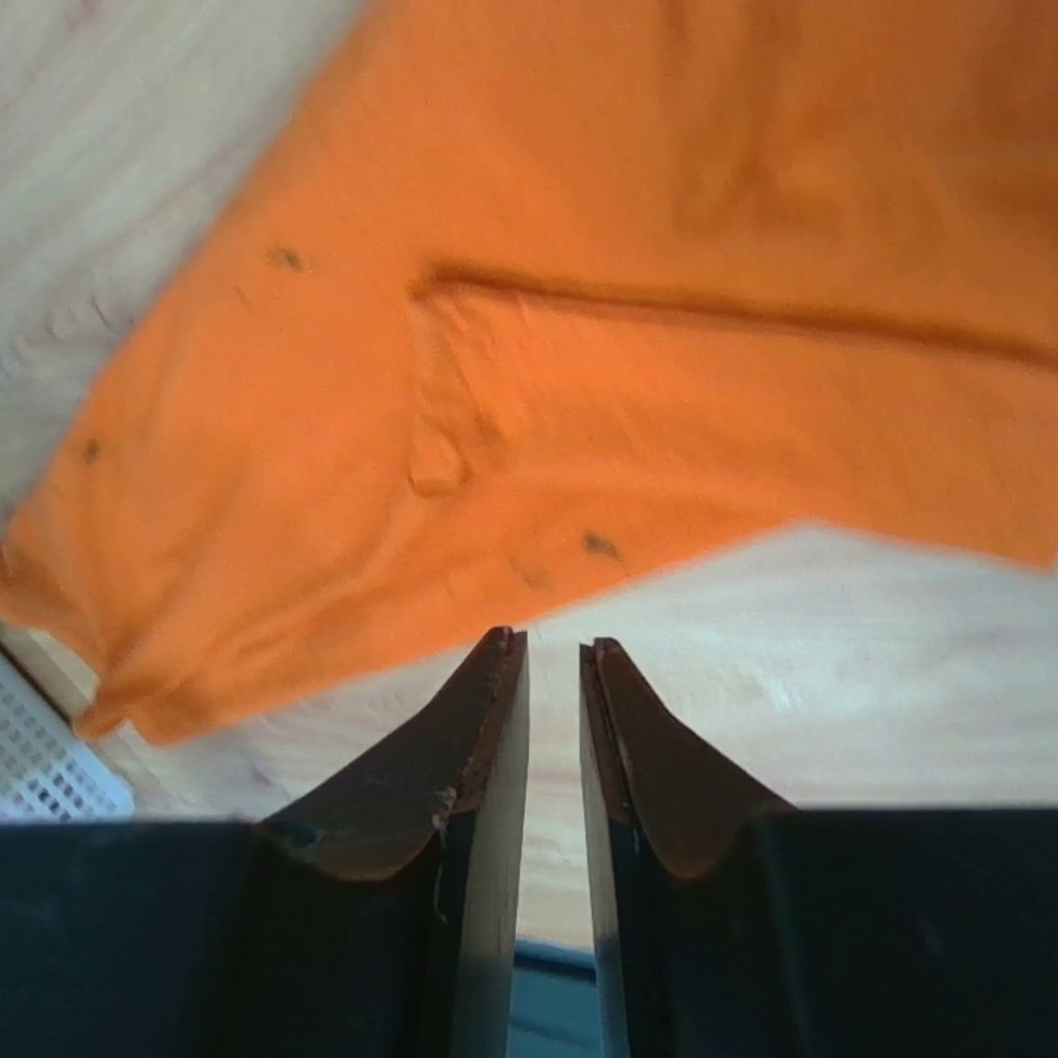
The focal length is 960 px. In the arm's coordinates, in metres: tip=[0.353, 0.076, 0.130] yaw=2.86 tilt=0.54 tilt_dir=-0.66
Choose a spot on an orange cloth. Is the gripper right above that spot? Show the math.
Orange cloth: at (672, 273)
Spot straight below the gripper: (783, 342)
Gap right in the picture: about -0.030 m
Gap up in the picture: about 0.010 m
Picture right, in the arm's axes = (cos(yaw), sin(yaw)) = (cos(2.86), sin(2.86)) = (-0.961, 0.278)
Picture up, in the arm's axes = (-sin(yaw), cos(yaw)) = (-0.278, -0.961)
Move = gap right * picture right + gap up * picture up = -0.030 * (-0.961, 0.278) + 0.010 * (-0.278, -0.961) = (0.026, -0.018) m
New position = tip + move = (0.353, 0.076) + (0.026, -0.018) = (0.379, 0.058) m
Distance to move = sqrt(0.026^2 + (-0.018)^2) = 0.032 m
Lined up (within 0.02 m)? 0.032 >= 0.02, so no
